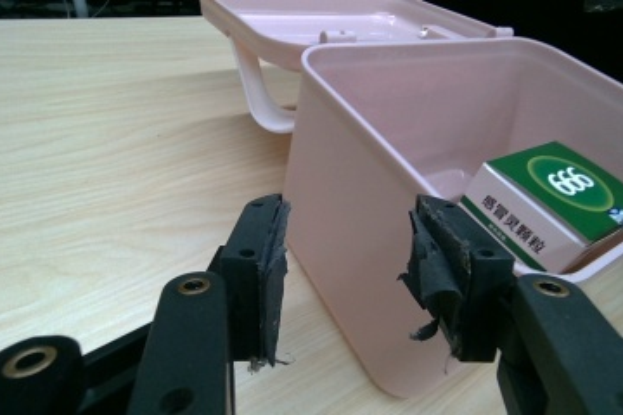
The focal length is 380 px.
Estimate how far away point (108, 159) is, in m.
0.285
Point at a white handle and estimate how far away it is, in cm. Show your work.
Pixel: (274, 116)
Endpoints: (233, 55), (285, 132)
Span in pixels = √((285 − 233)² + (132 − 55)²) = 93 px
Real span ≈ 6.2 cm
Distance from the camera = focal length × real span ÷ span in pixels = 380 × 6.2 ÷ 93 = 25.3 cm
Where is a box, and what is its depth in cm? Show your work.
Pixel: (545, 201)
Endpoints: (504, 157), (597, 243)
Span in pixels = √((597 − 504)² + (243 − 157)²) = 127 px
Real span ≈ 7.3 cm
Distance from the camera = focal length × real span ÷ span in pixels = 380 × 7.3 ÷ 127 = 21.8 cm
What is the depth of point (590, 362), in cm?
5.4
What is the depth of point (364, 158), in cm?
15.4
